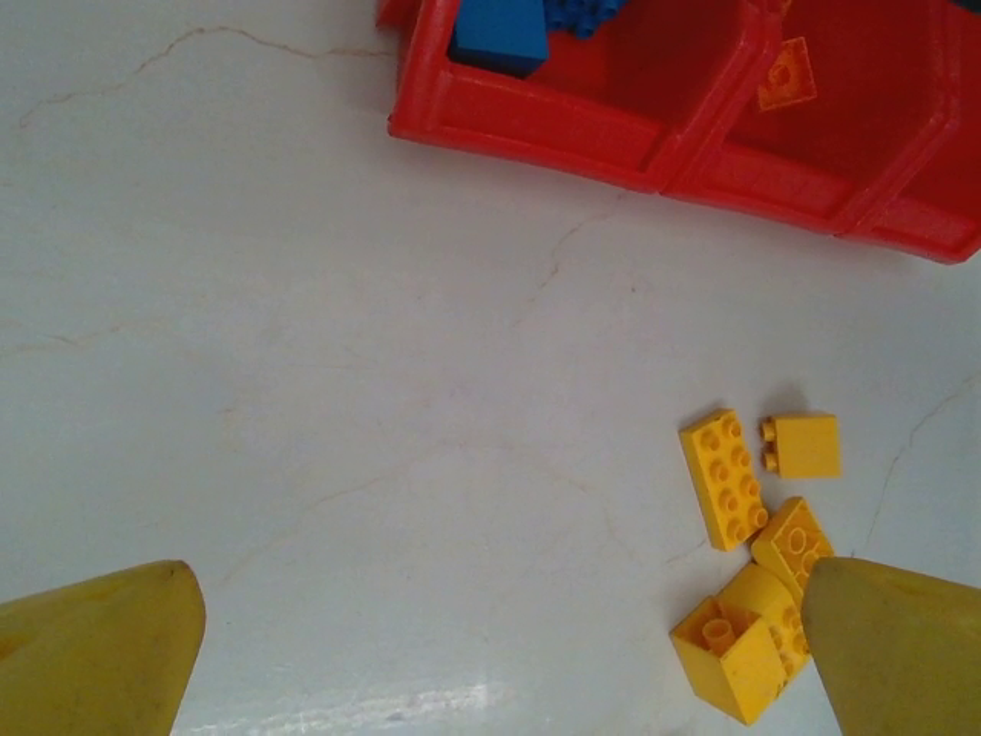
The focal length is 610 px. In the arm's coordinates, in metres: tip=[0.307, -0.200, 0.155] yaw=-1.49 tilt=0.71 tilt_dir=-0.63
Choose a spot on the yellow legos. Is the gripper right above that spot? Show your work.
Yellow legos: at (724, 479)
Going straight down, the gripper lands at: (310, 491)
Gap right in the picture ≈ 0.191 m
Gap up in the picture ≈ -0.007 m
Picture right, in the arm's axes = (cos(yaw), sin(yaw)) = (cos(-1.49), sin(-1.49)) = (0.081, -0.997)
Picture up, in the arm's axes = (-sin(yaw), cos(yaw)) = (0.997, 0.081)
Move = gap right * picture right + gap up * picture up = 0.191 * (0.081, -0.997) + (-0.007) * (0.997, 0.081) = (0.008, -0.191) m
New position = tip + move = (0.307, -0.200) + (0.008, -0.191) = (0.315, -0.391) m
Distance to move = sqrt(0.008^2 + (-0.191)^2) = 0.191 m
Lined up (within 0.02 m)? 0.191 >= 0.02, so no
